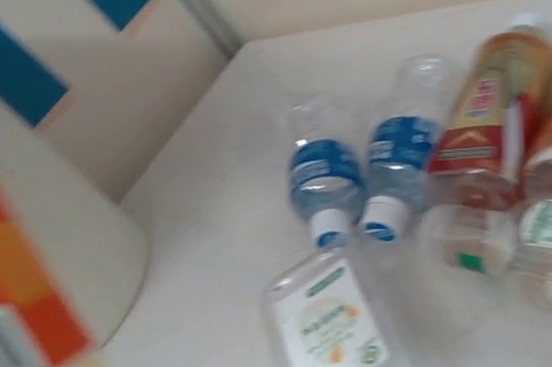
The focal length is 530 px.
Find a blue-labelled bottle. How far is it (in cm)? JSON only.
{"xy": [326, 181], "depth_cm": 40.9}
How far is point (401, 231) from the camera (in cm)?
37.8
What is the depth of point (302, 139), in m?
0.452
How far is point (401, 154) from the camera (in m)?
0.377
